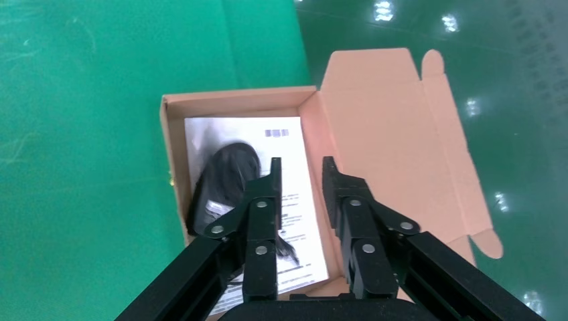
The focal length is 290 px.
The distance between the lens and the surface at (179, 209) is 28.1cm.
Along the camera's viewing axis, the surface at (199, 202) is 28.8cm out.
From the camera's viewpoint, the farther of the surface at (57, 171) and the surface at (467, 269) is the surface at (57, 171).
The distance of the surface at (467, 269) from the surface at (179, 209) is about 25.4cm.
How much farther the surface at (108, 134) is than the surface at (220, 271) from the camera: 18.9cm.
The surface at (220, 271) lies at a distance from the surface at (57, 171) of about 24.6cm.
